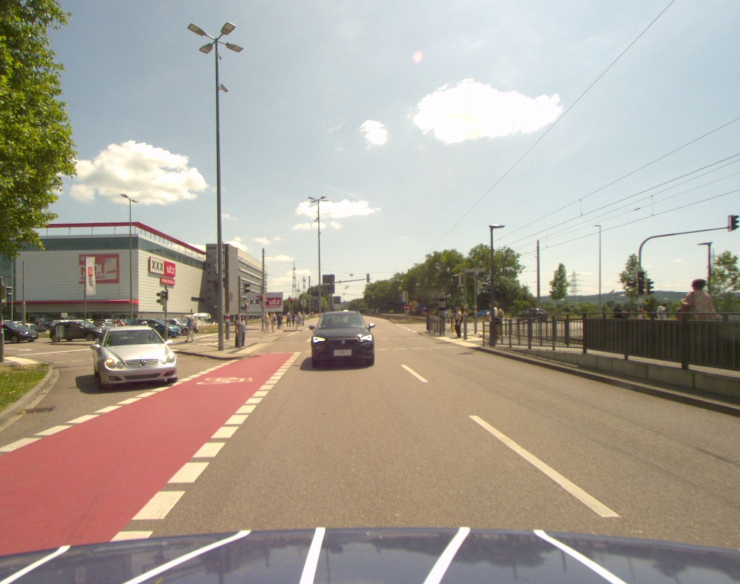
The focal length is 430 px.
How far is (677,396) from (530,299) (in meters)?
80.2

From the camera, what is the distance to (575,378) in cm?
979

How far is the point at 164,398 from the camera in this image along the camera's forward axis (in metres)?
8.49

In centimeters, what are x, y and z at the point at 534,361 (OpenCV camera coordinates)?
(454, 199, 1259)

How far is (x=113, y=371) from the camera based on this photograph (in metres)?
8.69

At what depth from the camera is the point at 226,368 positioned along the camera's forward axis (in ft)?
43.5

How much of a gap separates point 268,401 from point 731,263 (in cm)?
5079

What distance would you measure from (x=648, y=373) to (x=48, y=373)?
51.3 ft

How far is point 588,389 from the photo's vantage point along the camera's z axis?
356 inches

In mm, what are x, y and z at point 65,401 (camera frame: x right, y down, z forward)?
(-6474, 2319, 8202)

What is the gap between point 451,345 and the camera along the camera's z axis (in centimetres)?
1976

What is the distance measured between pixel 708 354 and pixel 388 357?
30.8ft

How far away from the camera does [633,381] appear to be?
8762 millimetres

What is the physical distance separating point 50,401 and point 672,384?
11.9 m

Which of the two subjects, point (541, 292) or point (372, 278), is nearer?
point (372, 278)

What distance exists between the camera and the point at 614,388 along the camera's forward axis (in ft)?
28.1

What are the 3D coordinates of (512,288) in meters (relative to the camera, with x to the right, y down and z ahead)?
(25.45, -0.37, 82.10)

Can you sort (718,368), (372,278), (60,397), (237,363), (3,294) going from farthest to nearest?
(372,278)
(3,294)
(237,363)
(60,397)
(718,368)

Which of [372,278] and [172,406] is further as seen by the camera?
[372,278]

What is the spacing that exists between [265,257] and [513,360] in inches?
2299

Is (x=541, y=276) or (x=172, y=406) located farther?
(x=541, y=276)

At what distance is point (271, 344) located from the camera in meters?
22.7

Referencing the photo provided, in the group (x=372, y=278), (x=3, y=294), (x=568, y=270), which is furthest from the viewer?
(x=568, y=270)
